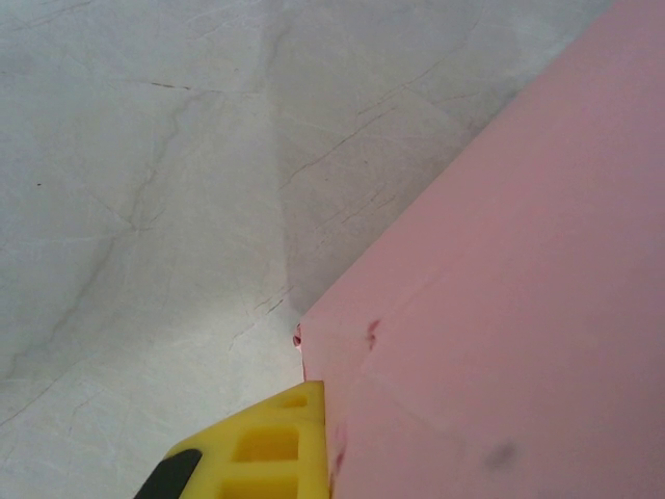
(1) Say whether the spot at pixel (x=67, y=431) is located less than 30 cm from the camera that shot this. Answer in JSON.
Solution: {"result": true}
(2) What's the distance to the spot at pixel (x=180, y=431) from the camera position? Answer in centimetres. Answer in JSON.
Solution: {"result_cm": 17.2}
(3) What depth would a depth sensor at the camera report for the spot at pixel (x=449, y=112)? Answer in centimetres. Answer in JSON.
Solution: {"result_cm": 21.0}
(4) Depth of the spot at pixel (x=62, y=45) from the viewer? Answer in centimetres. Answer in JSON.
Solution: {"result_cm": 18.5}
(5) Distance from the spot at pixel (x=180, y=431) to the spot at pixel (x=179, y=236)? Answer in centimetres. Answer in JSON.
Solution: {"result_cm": 8.4}
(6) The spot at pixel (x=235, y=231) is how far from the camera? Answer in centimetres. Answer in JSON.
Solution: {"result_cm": 18.6}
